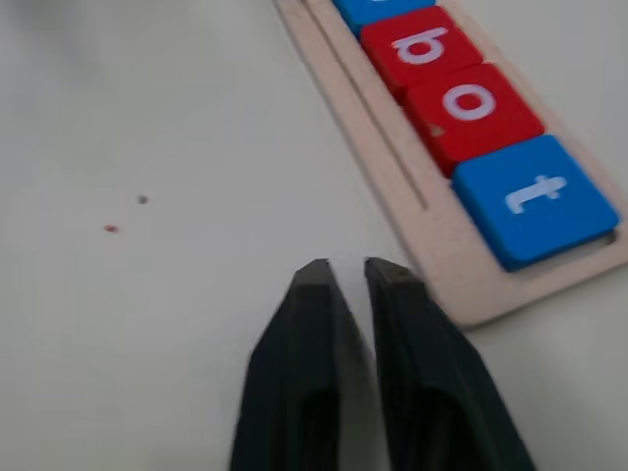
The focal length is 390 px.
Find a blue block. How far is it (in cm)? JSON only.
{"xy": [535, 206], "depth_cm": 10.3}
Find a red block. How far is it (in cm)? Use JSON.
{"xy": [413, 48], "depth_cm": 13.1}
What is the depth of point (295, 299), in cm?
7.6
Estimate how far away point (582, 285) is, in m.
0.102
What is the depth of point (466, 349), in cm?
6.7
